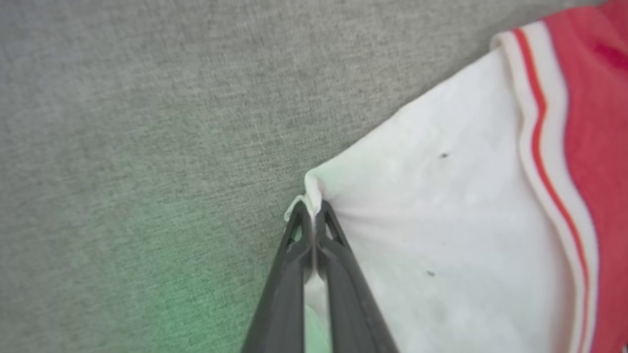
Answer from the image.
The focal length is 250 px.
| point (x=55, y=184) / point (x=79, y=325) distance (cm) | 5 |
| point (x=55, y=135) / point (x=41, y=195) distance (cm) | 2 |
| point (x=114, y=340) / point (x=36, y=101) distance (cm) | 9 |
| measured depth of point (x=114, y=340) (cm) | 9 |
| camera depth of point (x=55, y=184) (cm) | 8 |
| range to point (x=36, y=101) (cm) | 8 |
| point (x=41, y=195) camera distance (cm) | 8 |
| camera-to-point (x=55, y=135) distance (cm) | 8 |
